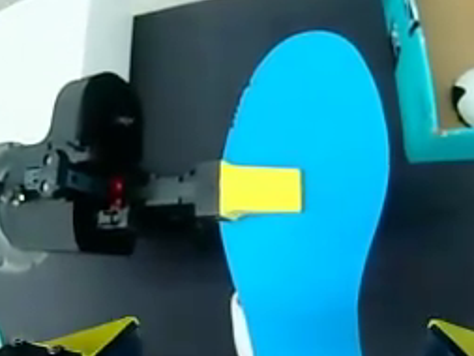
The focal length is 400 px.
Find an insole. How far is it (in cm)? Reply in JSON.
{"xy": [310, 111], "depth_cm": 20.6}
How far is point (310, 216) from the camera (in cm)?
19.8
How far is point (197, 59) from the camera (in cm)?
57.9
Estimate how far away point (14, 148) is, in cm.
20.1
